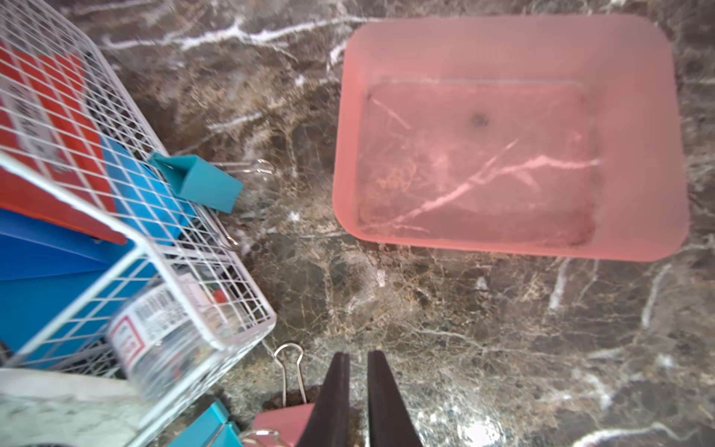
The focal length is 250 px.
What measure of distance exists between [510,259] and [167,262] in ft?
0.67

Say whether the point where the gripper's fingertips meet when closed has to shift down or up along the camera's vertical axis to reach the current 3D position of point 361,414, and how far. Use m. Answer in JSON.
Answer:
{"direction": "down", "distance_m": 0.067}

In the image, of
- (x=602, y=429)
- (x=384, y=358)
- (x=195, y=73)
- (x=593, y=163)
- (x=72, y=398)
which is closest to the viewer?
(x=384, y=358)

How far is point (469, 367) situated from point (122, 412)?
7.88 inches

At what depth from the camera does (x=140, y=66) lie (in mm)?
228

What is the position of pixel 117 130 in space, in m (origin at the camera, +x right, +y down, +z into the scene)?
(-0.200, -0.074, 0.210)

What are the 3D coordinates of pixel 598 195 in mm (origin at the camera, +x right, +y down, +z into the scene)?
(166, -19, 170)

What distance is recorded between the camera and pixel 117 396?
0.13 meters

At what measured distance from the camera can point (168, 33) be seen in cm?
23.0

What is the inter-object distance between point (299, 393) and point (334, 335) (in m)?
0.04

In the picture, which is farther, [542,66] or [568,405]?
[542,66]

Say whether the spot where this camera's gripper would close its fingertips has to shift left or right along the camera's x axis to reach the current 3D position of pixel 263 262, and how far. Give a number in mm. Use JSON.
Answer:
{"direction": "left", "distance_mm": 70}

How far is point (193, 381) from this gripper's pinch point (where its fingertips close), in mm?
75

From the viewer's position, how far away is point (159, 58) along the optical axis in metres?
0.23

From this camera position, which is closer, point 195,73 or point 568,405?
point 568,405

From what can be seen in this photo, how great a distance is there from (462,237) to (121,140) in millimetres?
281

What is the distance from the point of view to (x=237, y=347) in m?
0.12

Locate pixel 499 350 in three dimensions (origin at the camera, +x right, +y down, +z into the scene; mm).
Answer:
(94, 76, 163)

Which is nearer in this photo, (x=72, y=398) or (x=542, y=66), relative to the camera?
(x=72, y=398)

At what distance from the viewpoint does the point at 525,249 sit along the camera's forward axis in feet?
0.52

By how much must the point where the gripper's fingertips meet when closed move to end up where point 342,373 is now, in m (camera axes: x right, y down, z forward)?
(-0.005, -0.006, -0.015)

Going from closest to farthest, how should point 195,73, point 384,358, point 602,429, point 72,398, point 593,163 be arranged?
1. point 384,358
2. point 72,398
3. point 602,429
4. point 593,163
5. point 195,73

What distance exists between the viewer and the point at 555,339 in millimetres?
161

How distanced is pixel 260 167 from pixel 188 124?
0.08 m

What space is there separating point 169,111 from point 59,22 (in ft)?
0.35

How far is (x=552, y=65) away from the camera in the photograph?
0.594ft

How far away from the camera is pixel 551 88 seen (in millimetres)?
184
